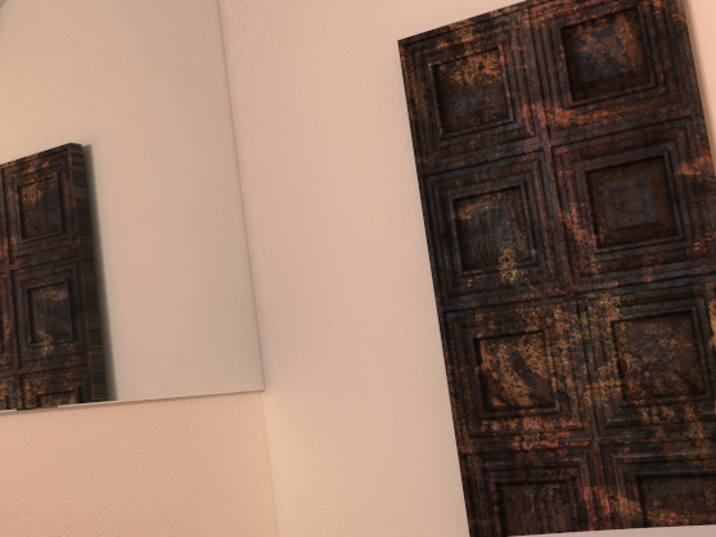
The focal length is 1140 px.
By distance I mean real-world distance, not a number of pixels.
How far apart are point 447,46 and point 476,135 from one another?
0.22 metres

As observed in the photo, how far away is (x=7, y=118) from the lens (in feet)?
7.75

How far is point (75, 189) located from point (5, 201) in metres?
0.20

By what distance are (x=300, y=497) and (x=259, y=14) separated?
1.26 metres

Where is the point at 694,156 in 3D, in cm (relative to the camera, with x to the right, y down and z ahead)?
(67, -22, 230)

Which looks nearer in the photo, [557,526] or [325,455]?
[557,526]

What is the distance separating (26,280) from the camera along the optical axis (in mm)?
2319

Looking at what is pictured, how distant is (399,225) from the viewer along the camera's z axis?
2.72 m

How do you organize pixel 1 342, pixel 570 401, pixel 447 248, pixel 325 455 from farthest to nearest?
1. pixel 325 455
2. pixel 447 248
3. pixel 570 401
4. pixel 1 342

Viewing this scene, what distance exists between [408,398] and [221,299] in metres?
0.53

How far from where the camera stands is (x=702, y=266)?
2.27m

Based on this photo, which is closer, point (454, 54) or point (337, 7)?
point (454, 54)

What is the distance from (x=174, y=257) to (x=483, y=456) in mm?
863

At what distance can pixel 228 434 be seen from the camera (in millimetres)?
2786

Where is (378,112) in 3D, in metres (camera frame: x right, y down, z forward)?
(0.05, -0.38, 2.77)

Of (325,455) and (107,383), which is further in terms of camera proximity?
(325,455)

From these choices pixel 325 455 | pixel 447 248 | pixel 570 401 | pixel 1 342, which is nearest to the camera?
pixel 1 342

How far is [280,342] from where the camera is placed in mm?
2901

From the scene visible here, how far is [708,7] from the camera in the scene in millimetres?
2358

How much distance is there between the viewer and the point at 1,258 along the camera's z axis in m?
2.28

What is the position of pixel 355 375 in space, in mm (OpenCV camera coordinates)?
(-7, 261, 2777)

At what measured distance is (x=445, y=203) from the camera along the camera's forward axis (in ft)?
8.52

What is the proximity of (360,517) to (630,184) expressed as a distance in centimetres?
103
